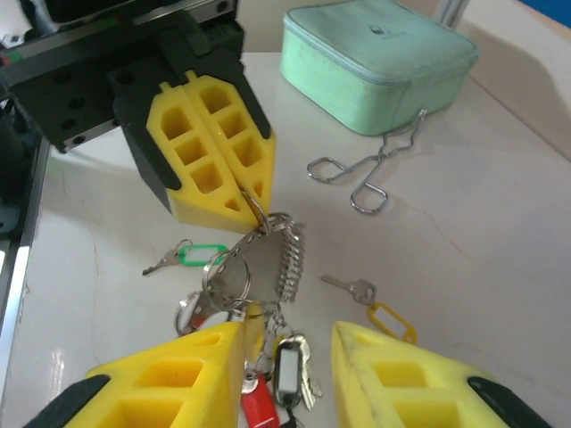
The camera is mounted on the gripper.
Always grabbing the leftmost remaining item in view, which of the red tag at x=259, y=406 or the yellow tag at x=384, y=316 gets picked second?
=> the yellow tag
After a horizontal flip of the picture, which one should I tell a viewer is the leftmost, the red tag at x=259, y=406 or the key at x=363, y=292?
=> the key
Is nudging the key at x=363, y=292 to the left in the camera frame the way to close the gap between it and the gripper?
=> yes
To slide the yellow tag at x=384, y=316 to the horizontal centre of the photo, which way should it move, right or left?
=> left
